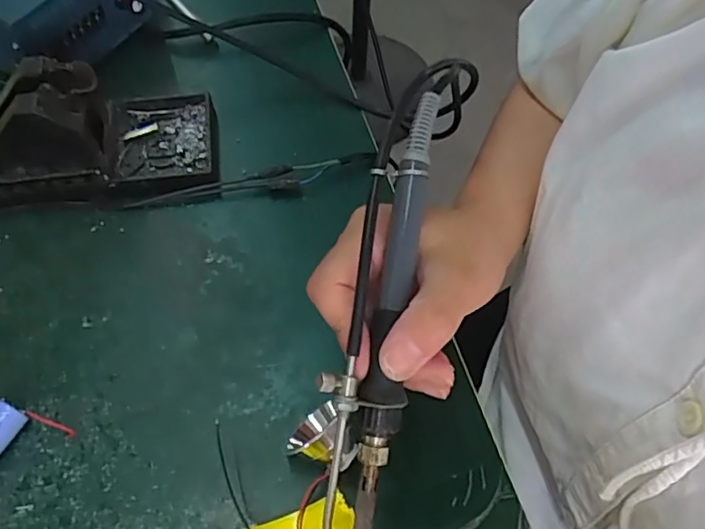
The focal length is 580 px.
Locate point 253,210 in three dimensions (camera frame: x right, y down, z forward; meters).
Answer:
(-0.065, -0.035, 0.383)

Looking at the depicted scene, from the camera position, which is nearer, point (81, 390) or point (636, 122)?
point (636, 122)

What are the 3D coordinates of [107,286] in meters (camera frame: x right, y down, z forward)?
(-0.147, 0.013, 0.347)

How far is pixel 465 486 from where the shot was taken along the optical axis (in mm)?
303

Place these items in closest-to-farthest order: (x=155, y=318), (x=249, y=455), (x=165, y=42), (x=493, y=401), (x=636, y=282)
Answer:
(x=636, y=282) < (x=249, y=455) < (x=155, y=318) < (x=493, y=401) < (x=165, y=42)

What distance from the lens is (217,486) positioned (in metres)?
0.297

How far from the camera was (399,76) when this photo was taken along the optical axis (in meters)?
1.296

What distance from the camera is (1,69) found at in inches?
15.12

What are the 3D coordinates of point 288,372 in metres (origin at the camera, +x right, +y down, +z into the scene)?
(-0.037, 0.063, 0.332)

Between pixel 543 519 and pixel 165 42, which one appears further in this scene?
pixel 165 42

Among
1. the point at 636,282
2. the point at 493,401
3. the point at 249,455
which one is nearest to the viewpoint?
the point at 636,282

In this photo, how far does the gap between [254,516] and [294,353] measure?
0.092m

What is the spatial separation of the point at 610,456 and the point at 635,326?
0.062m

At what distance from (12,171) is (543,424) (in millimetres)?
341

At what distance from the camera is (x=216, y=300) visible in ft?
1.154

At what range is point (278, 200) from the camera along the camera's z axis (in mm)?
388

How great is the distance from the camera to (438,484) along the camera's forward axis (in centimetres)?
30.2

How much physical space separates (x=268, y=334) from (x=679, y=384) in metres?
0.211

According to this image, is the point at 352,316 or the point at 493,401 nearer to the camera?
the point at 352,316

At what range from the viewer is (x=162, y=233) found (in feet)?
1.216

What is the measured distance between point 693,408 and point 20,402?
0.320 m

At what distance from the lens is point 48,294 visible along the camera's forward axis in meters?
0.341

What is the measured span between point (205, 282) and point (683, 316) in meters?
0.254
